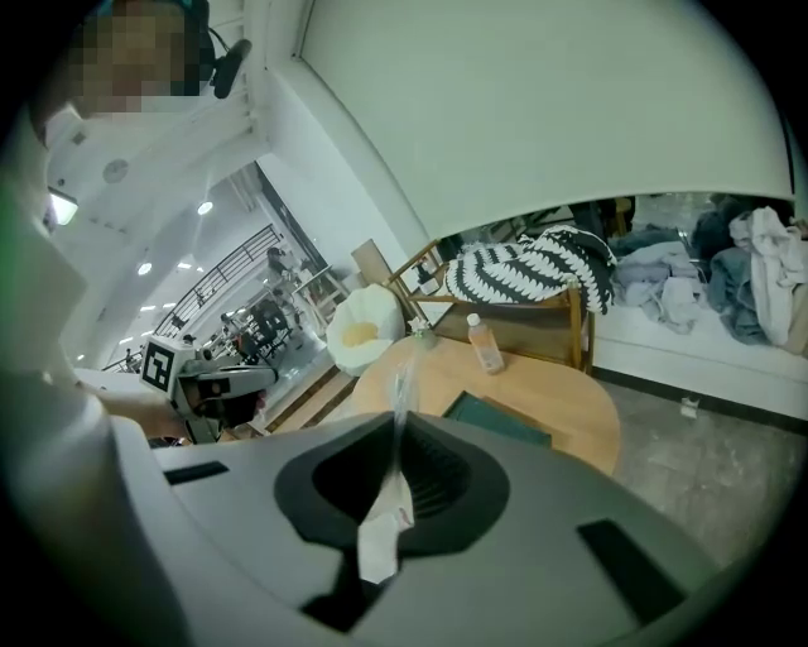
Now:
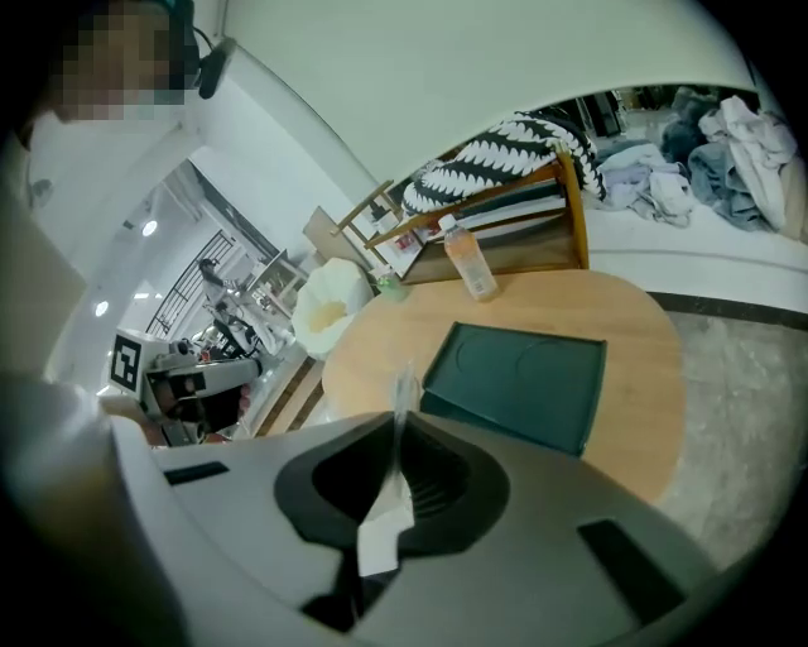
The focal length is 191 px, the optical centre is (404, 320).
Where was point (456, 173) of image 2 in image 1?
[487, 285]
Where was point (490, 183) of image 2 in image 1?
[510, 300]
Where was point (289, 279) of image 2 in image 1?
[330, 291]
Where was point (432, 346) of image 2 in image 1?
[445, 398]
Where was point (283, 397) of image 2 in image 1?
[303, 397]
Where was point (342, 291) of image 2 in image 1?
[378, 316]
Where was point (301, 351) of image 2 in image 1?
[328, 359]
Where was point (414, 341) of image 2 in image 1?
[433, 390]
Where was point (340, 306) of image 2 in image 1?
[373, 328]
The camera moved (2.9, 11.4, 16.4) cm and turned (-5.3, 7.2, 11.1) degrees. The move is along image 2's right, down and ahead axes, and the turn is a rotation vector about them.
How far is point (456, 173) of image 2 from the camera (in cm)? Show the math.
In image 1: (487, 285)
Lens distortion: too large to triangulate
Estimated depth ≈ 30.2 cm
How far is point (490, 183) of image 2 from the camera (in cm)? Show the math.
In image 1: (510, 300)
Lens distortion: too large to triangulate
Estimated depth ≈ 28.2 cm
